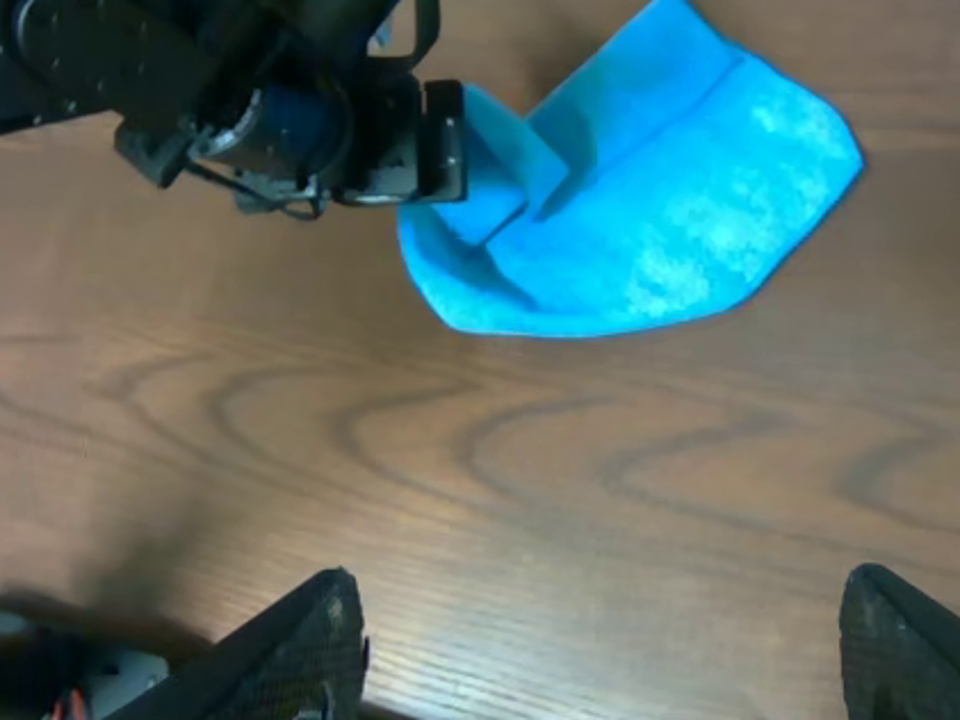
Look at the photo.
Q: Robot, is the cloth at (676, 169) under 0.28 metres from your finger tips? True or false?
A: false
